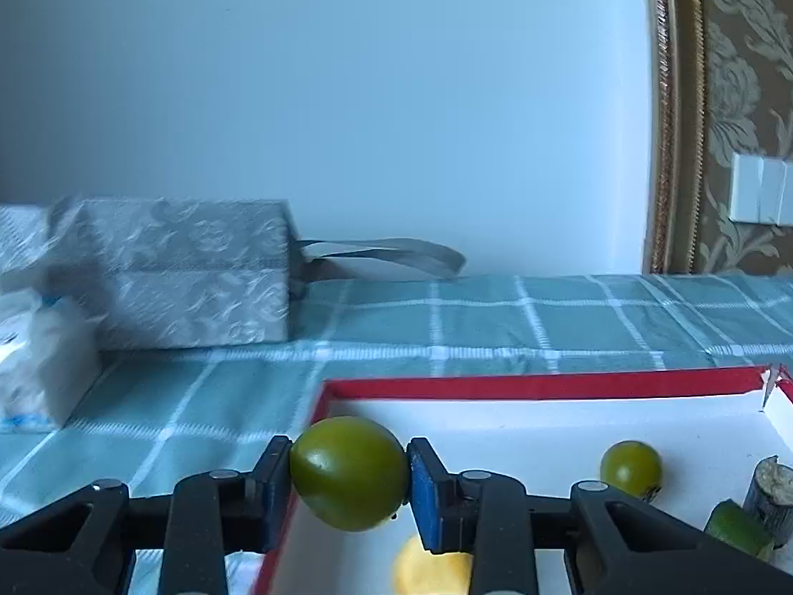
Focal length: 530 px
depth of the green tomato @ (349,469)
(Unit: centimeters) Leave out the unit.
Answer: 13.0
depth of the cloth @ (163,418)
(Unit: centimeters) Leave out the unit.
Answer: 35.5
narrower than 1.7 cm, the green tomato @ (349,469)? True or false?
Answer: False.
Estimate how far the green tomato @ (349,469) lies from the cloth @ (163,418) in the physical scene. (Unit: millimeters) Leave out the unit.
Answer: 263
